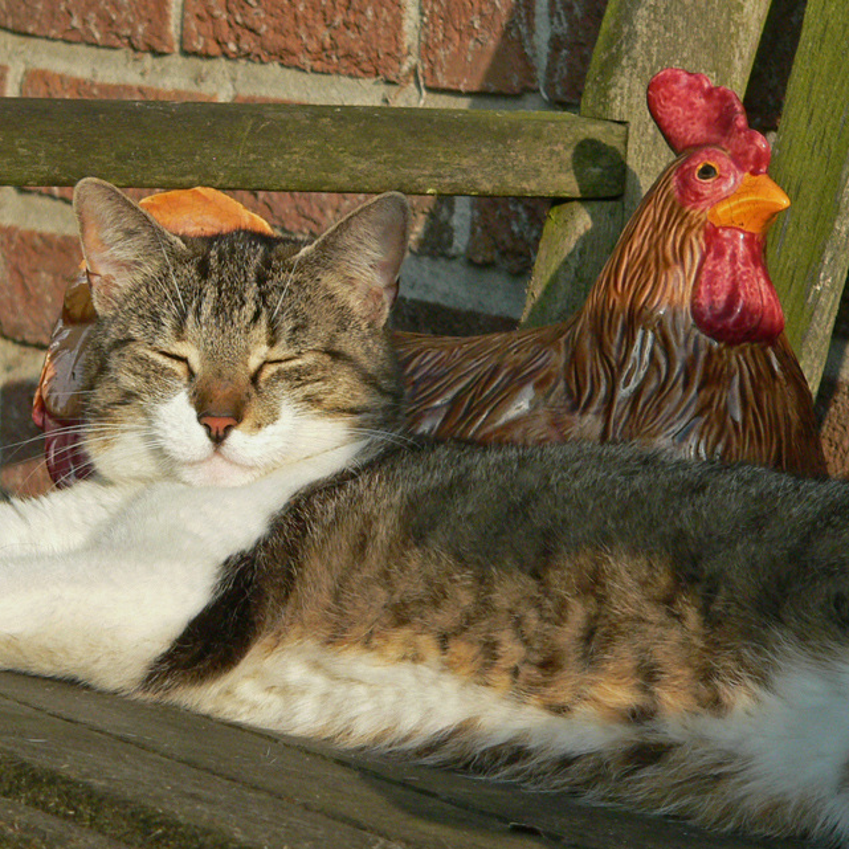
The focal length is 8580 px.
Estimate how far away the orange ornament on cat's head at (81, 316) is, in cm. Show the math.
Edges: (256, 213), (50, 478)
Physical span ≈ 17.7 cm
Span in the image = sqrt((256 - 50)^2 + (478 - 213)^2) = 336 px
Depth = focal length * physical span / span in the image = 8580 * 17.7 / 336 = 452.0 cm
